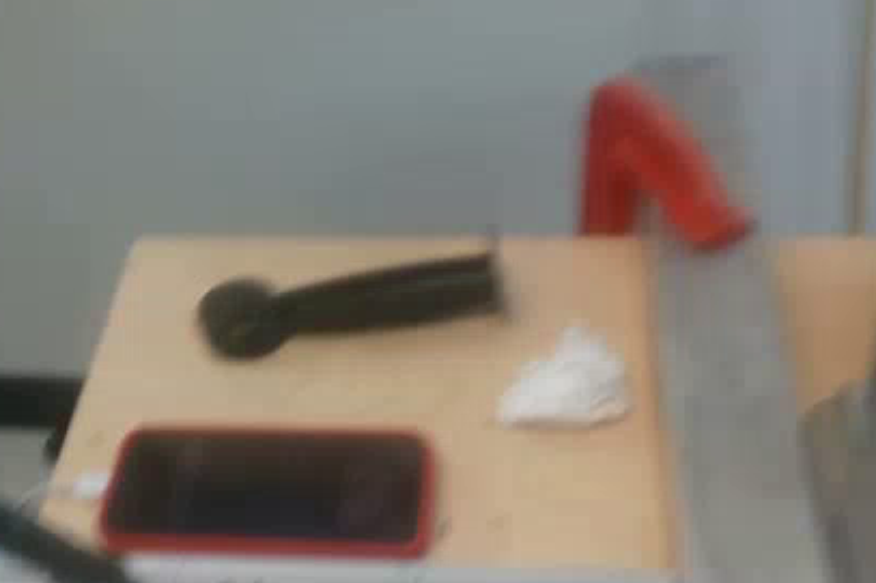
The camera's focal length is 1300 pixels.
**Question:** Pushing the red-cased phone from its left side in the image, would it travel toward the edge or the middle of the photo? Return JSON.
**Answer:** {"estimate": "the middle"}

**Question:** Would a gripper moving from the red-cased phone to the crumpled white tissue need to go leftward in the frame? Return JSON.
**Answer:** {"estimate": "no"}

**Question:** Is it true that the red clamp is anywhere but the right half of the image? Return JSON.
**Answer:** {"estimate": "no"}

